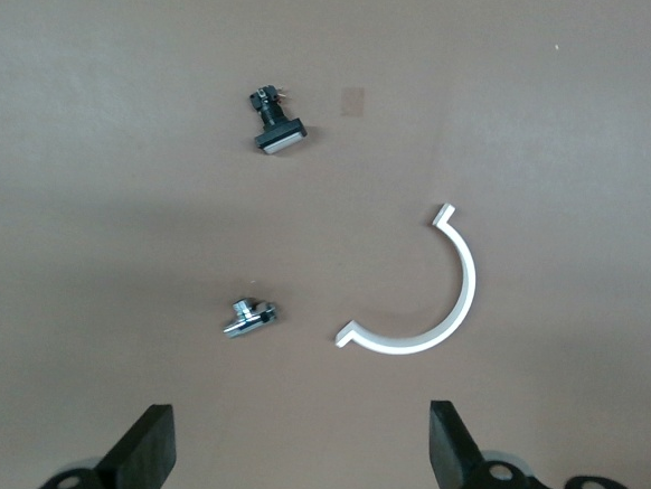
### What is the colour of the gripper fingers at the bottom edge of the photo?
Black or very dark grey.

### How far into the scene is the spot at (248,318), counting from the camera? Reply in plain English.
Judging by eye, the spot at (248,318) is 48.0 cm from the camera.

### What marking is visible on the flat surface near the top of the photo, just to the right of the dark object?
There is a faint, slightly darker rectangular patch on the surface.

### Out of the surface at (1,451) and the spot at (273,127), which is closer in? Reply in plain English.
Checking the surface at (1,451) against the spot at (273,127), the one with less depth is the spot at (273,127).

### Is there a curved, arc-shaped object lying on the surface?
Yes, a curved, arc-shaped object is lying on the surface.

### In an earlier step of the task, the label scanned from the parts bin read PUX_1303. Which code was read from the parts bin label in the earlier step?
The code read from the parts bin label was PUX_1303.

